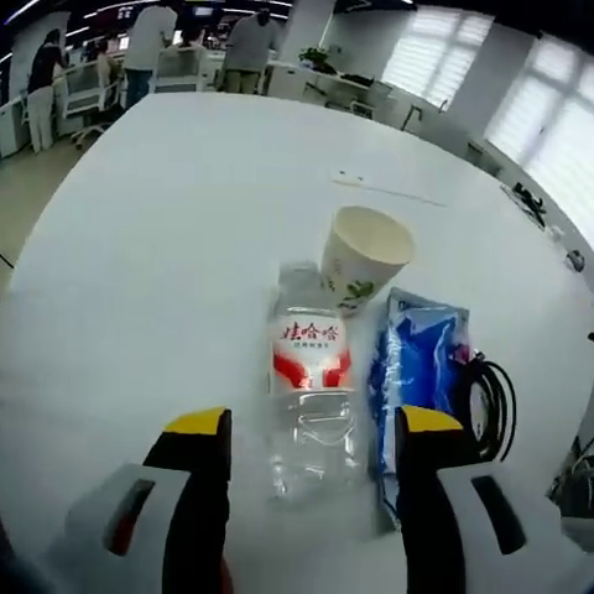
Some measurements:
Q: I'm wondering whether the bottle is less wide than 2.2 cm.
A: No
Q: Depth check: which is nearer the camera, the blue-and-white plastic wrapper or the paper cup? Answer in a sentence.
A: The paper cup is closer.
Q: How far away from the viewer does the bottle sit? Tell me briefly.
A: Depth: 16.0 cm.
